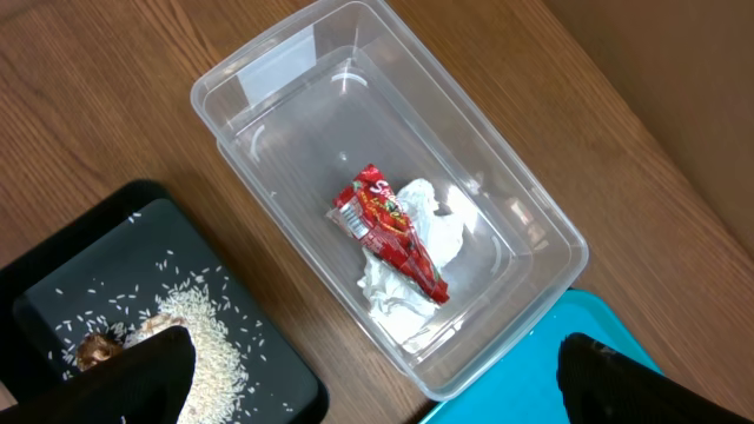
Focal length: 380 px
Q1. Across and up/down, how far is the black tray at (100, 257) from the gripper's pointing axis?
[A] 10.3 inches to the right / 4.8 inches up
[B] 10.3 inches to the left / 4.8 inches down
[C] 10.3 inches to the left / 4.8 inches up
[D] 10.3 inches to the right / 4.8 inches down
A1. B

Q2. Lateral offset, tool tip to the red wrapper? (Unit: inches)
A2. 0.4 inches to the left

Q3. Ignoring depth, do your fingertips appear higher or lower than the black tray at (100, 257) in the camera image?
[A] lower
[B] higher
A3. A

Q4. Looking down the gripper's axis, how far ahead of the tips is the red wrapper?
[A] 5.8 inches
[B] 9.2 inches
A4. B

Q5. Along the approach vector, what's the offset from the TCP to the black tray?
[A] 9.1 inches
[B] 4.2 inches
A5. A

